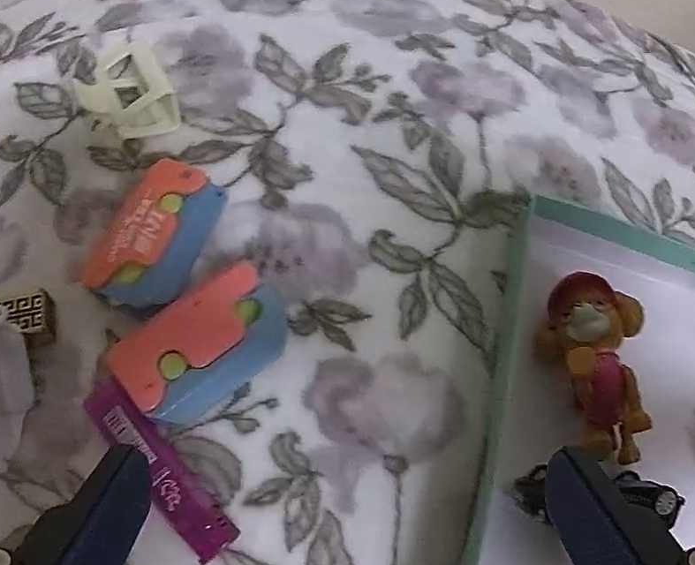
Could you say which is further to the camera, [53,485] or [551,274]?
[551,274]

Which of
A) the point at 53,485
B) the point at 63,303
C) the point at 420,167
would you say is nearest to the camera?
the point at 53,485

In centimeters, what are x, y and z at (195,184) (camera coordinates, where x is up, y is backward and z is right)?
(4.3, -23.0, -6.6)

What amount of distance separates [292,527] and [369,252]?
124mm

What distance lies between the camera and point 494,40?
12.97 inches

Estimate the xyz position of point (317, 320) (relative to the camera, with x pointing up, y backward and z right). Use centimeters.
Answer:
(-1.6, -23.0, -1.3)

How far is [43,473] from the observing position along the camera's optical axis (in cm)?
18.5

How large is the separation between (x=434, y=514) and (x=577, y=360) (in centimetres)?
8.2

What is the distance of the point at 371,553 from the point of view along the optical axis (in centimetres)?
18.9

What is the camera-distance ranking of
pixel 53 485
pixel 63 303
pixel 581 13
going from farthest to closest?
pixel 581 13 → pixel 63 303 → pixel 53 485

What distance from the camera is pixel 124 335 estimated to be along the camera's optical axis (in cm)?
21.6

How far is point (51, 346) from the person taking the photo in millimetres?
209

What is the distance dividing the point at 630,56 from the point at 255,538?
40.5 cm

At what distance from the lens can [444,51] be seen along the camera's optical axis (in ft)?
1.036

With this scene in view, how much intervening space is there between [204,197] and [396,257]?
90 mm

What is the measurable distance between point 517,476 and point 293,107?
0.698 ft

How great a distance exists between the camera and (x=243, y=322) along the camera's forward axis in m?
0.206

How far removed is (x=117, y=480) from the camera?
3.76 inches

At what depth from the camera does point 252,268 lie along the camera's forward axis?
215 mm

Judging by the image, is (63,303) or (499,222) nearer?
(63,303)

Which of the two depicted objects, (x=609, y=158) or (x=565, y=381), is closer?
(x=565, y=381)

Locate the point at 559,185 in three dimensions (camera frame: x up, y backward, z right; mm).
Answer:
(54, -279, 116)

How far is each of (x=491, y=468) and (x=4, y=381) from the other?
0.189 metres
